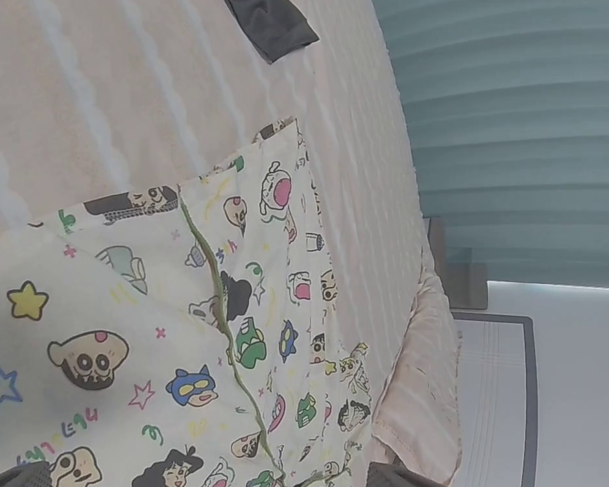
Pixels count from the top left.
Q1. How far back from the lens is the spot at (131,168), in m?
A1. about 0.212 m

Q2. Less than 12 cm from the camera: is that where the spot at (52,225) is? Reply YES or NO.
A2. NO

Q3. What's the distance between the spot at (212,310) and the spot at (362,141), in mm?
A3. about 542 mm

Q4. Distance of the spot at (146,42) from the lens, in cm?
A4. about 23.1 cm

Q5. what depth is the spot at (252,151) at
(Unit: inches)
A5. about 13.2 in

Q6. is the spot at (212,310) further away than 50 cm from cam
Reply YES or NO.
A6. NO

